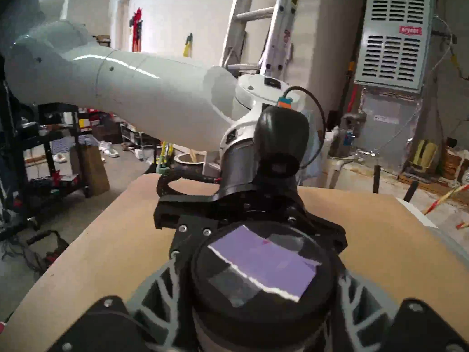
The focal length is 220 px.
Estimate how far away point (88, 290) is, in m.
0.163
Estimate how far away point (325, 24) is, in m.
1.183
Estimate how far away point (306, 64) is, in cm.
126.5
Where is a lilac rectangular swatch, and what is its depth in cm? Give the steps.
Location: (275, 269)
Endpoints: (218, 240), (308, 285)
Size in the image = √((308 - 218)² + (285 - 240)²) = 101 px
Actual size ≈ 4.9 cm
Depth = focal length × actual size / size in the image = 220 × 4.9 / 101 = 10.7 cm
